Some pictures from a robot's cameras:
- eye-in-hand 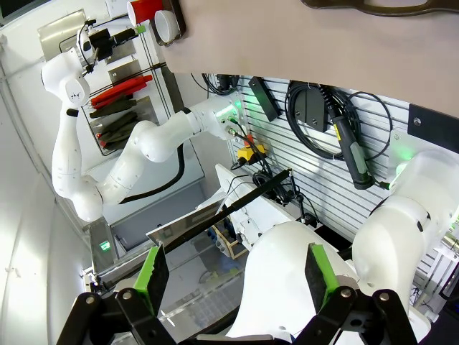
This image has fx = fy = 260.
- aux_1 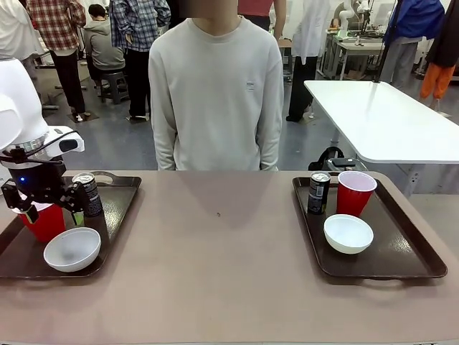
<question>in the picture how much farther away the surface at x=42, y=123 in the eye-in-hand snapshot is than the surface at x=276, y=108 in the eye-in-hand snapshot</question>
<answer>Depth difference is 286.8 centimetres.</answer>
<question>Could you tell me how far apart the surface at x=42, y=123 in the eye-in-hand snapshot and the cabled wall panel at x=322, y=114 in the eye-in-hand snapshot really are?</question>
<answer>approx 474.4 centimetres</answer>
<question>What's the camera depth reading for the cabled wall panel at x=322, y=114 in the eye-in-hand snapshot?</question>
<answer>Roughly 59.8 centimetres from the viewpoint.</answer>
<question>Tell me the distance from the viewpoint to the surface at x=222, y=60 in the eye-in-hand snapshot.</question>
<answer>62.7 centimetres from the camera.</answer>
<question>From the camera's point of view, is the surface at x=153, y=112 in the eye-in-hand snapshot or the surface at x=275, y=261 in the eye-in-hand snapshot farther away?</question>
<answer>It's the surface at x=153, y=112 in the eye-in-hand snapshot.</answer>
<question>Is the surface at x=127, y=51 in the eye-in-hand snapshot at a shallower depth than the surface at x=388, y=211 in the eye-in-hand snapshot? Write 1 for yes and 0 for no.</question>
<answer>0</answer>
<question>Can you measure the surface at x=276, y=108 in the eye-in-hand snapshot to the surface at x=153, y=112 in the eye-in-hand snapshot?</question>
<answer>About 416.4 centimetres, straight-line.</answer>
